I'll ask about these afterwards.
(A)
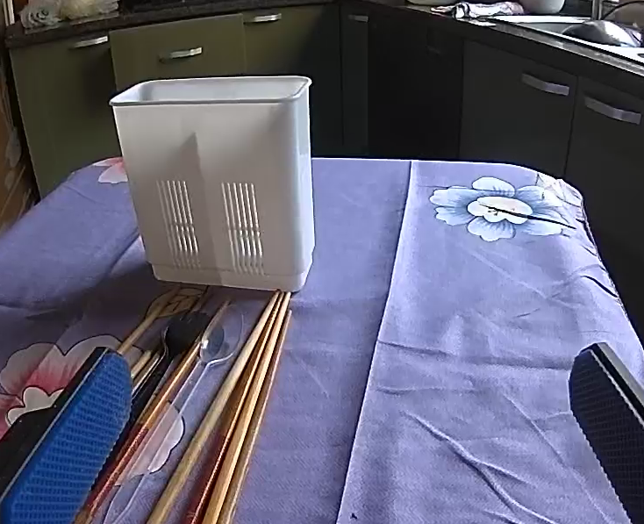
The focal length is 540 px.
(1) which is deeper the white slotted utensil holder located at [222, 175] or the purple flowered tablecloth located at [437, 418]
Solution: The white slotted utensil holder, it's more distant.
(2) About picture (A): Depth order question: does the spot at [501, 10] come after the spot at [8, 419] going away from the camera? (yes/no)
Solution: yes
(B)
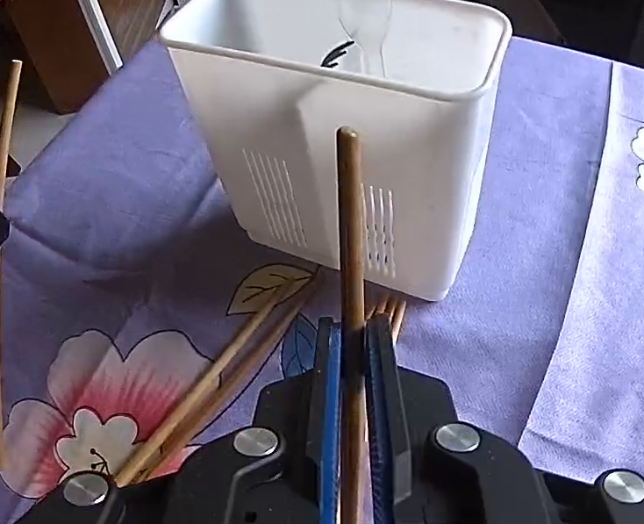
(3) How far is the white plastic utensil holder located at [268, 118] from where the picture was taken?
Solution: 0.227 m from the camera.
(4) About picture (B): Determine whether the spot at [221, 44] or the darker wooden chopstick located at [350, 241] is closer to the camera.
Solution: That's the darker wooden chopstick located at [350, 241].
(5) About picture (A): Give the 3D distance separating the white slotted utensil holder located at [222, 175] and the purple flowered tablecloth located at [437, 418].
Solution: Close to 0.219 m.
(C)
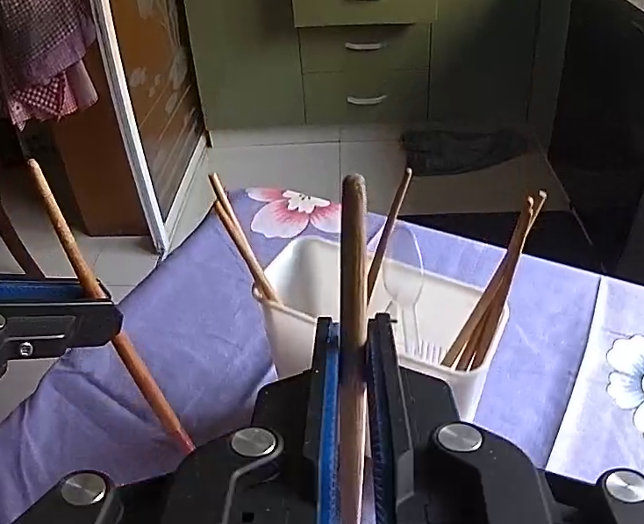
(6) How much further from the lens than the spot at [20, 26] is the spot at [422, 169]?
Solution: Something like 0.816 m.
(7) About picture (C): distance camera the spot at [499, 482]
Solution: It's about 0.071 m away.
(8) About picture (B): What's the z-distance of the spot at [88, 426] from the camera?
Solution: Around 0.289 m.
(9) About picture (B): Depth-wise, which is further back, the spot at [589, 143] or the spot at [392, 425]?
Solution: The spot at [589, 143] is the more distant one.
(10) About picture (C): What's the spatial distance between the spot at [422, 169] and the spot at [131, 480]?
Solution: approx 1.705 m
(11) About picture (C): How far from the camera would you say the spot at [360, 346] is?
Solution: 0.119 m from the camera.
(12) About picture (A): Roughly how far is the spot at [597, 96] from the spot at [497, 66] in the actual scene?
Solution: Estimated: 0.315 m.
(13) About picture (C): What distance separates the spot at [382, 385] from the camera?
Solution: 0.100 m, roughly.
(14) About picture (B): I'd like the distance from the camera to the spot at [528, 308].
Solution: Somewhere near 0.295 m.
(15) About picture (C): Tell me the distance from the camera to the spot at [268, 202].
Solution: I'd say 0.656 m.
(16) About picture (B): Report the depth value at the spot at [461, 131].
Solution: I'd estimate 0.186 m.
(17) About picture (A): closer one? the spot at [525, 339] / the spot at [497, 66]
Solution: The spot at [525, 339], it seems.
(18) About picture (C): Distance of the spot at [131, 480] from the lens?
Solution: Estimated at 0.394 m.
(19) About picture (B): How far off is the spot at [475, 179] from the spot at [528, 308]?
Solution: Just about 0.100 m.
